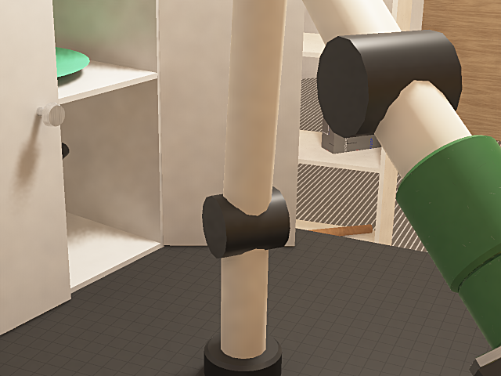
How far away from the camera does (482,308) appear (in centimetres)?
45.6

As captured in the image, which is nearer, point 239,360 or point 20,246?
point 239,360

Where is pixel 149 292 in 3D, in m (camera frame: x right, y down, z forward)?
(-0.129, 0.134, 1.085)

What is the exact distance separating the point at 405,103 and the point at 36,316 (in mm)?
654

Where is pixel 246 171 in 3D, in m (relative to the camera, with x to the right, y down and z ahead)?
(-0.004, -0.015, 0.799)

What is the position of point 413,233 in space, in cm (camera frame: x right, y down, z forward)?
(59.5, 16.7, 307.6)

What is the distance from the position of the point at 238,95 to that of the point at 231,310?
22.9 centimetres

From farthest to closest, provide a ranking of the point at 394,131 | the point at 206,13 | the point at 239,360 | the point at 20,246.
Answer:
the point at 206,13 → the point at 20,246 → the point at 239,360 → the point at 394,131

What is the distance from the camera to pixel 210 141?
1161 millimetres

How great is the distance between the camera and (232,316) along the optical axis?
0.863 metres

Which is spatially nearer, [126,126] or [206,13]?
[206,13]

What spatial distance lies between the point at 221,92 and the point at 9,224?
0.343 m

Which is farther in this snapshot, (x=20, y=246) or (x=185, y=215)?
(x=185, y=215)

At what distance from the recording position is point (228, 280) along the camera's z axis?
852 millimetres

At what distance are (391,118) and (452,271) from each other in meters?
0.101

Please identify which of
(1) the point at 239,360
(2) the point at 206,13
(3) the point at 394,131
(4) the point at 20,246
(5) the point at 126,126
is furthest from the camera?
(5) the point at 126,126

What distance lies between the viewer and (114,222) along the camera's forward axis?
1.255 meters

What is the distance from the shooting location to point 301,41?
1116mm

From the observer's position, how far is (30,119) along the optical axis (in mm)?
941

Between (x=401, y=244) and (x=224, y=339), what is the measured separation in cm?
218.2

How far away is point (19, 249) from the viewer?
3.182 feet

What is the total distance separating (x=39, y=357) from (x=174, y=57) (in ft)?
1.396

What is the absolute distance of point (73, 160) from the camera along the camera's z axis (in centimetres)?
127.0
